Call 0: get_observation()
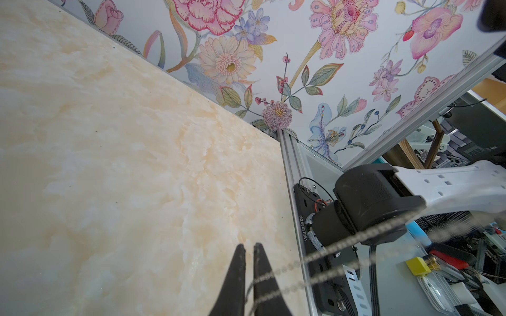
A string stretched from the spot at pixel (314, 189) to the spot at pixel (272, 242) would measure 8.0 in.
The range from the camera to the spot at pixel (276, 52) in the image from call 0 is 17.0 in.
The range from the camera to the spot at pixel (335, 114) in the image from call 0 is 20.5 in.
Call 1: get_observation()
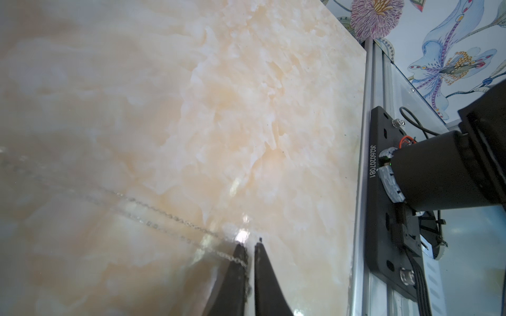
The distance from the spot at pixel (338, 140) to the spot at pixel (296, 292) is 5.4 in.
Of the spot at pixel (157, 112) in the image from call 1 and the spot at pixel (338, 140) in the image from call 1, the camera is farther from the spot at pixel (338, 140) in the image from call 1.
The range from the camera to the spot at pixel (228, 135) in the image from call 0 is 14.2 in.
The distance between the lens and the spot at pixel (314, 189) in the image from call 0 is 16.2 in.
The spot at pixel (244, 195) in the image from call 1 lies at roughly 4.5 in from the camera.
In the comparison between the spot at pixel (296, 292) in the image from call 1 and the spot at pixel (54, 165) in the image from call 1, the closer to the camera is the spot at pixel (54, 165) in the image from call 1.
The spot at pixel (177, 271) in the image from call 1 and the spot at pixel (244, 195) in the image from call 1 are 2.0 in apart.
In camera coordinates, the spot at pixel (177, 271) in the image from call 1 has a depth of 3.3 in.
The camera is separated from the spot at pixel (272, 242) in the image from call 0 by 9.8 in.
